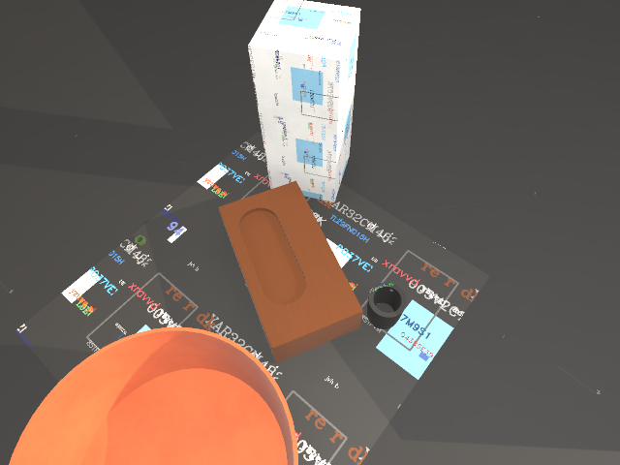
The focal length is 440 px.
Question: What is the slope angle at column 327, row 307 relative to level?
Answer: 0 deg

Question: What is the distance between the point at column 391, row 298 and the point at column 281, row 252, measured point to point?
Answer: 11.2 cm

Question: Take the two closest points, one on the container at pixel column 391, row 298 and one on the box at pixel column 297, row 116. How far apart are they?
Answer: 12.1 cm

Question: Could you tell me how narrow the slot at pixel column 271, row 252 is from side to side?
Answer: 3.9 cm

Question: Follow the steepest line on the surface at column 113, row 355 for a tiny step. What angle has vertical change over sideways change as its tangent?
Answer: 86 deg

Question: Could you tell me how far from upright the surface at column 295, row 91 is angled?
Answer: 0 deg

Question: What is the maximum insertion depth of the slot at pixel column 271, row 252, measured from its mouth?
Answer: 0.5 cm

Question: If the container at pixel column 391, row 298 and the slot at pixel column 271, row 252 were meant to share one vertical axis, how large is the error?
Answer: 11.3 cm

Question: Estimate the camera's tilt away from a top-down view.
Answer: 32 deg

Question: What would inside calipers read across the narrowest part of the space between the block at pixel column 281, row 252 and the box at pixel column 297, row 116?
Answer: 1.3 cm

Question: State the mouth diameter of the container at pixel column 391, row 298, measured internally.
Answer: 2.5 cm

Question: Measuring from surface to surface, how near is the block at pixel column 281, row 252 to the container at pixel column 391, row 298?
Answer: 0.9 cm

